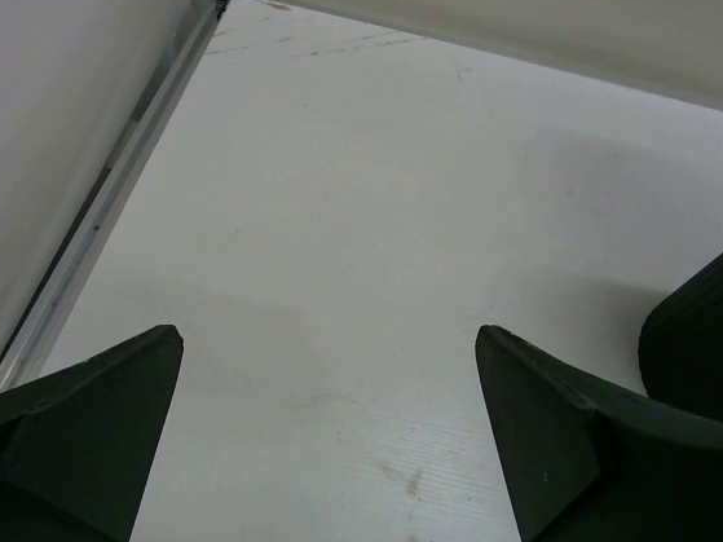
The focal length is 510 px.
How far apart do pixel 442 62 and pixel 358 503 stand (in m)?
0.516

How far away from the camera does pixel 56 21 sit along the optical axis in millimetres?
404

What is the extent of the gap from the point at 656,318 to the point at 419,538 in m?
0.285

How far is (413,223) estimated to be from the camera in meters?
0.492

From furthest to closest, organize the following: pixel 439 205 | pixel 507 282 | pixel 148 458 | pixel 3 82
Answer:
1. pixel 439 205
2. pixel 507 282
3. pixel 3 82
4. pixel 148 458

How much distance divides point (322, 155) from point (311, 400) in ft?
0.835

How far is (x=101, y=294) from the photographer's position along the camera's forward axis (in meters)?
0.405

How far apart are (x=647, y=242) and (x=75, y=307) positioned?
54.5 cm

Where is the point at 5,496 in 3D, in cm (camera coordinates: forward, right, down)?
(7.0, -5.1, 3.2)

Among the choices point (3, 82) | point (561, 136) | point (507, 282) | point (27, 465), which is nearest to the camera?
point (27, 465)

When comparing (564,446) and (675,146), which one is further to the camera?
(675,146)

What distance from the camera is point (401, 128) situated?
0.558 meters

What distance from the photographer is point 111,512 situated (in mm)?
101

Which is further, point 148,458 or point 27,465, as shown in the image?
point 148,458

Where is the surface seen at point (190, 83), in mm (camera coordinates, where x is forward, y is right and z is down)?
(546, -185, -203)

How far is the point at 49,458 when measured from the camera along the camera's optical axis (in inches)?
3.16

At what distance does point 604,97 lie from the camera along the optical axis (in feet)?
2.128

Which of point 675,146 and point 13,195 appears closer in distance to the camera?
point 13,195

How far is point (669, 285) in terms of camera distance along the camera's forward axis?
50.4 cm

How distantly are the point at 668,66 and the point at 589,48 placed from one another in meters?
0.106

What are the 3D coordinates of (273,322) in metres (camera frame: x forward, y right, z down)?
(0.415, -0.072, 0.043)

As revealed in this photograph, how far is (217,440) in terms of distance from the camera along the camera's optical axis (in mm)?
360

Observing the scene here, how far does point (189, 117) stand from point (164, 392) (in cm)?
44.8
